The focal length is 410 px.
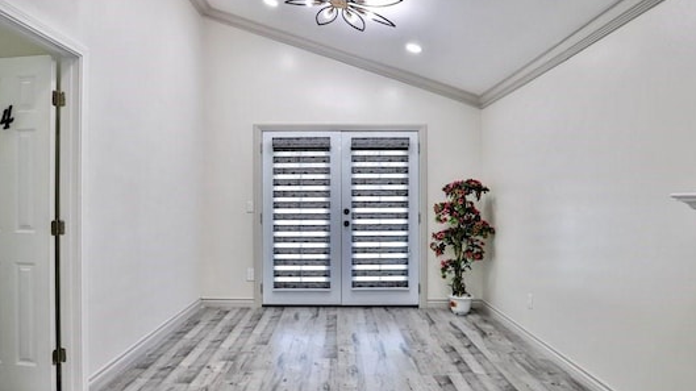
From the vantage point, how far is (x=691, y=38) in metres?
2.01

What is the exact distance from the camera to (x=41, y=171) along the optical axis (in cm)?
239

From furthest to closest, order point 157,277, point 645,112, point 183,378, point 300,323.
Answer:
point 300,323, point 157,277, point 183,378, point 645,112

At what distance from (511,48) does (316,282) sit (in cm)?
312

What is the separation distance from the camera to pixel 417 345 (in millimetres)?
3532

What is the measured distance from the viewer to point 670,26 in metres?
2.14

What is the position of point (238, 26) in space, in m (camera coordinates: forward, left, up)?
(4.82, 1.28, 1.96)

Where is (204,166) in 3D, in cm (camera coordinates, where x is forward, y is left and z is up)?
(475, 168, 33)

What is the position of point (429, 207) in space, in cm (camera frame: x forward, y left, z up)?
(482, -95, -14)

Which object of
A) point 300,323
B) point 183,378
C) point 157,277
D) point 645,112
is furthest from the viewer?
point 300,323

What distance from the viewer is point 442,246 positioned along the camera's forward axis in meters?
4.57

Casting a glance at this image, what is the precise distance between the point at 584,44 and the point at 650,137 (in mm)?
940

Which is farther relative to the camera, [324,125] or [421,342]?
[324,125]

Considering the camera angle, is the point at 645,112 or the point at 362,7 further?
the point at 362,7

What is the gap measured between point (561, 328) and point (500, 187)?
65.3 inches

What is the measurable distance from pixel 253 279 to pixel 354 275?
47.0 inches

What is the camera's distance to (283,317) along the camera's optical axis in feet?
14.3

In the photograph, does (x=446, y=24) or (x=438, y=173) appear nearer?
(x=446, y=24)

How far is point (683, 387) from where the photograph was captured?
200cm

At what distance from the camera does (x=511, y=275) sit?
4.04 meters

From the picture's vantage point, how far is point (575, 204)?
9.71 feet

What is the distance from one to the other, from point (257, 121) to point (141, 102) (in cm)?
167

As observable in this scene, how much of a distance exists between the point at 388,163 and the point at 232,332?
8.24 feet
